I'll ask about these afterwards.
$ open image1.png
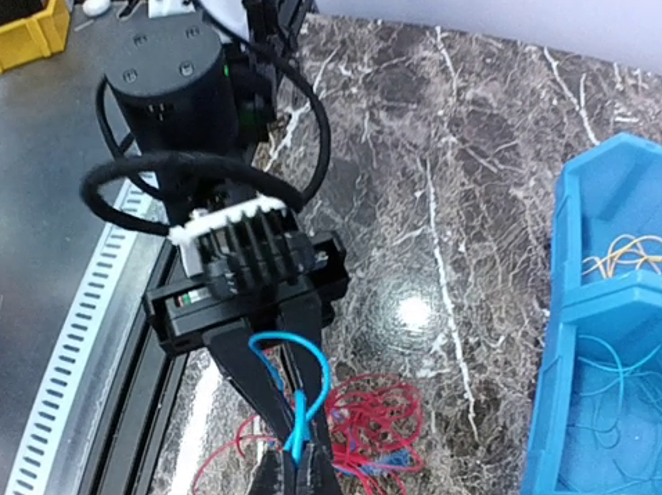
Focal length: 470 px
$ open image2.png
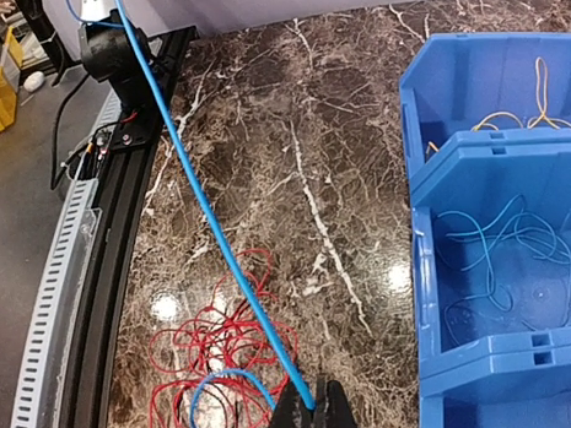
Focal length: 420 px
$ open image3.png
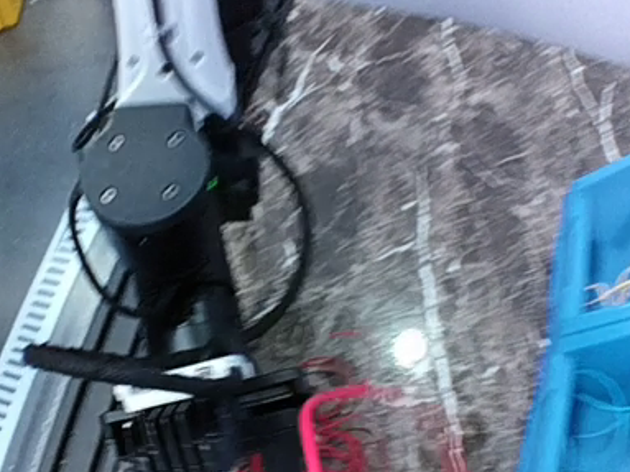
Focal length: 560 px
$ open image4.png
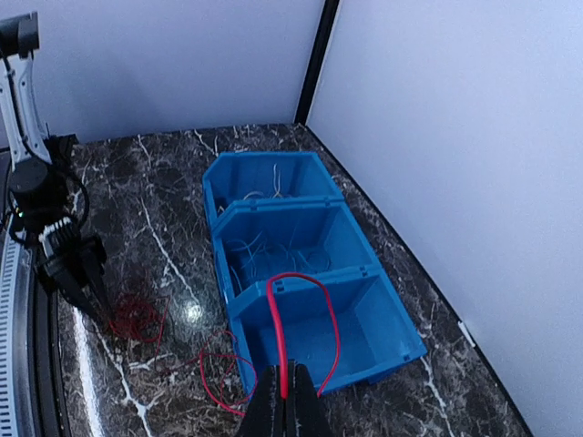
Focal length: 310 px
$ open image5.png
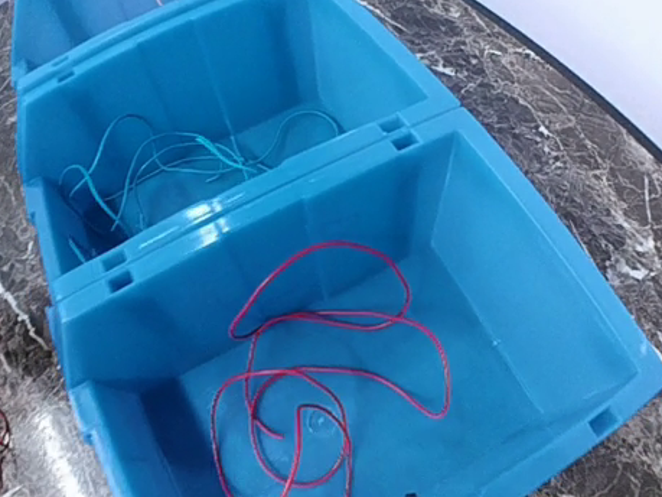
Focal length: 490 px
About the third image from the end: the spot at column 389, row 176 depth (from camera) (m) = 0.52
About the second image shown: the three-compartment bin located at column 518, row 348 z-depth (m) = 0.20
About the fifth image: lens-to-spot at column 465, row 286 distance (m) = 0.29
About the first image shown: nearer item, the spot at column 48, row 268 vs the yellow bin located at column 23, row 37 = spot at column 48, row 268
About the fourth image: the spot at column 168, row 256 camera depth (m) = 0.53
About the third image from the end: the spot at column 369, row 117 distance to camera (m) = 0.56
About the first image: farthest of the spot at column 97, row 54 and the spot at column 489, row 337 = spot at column 97, row 54
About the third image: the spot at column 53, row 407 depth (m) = 0.38
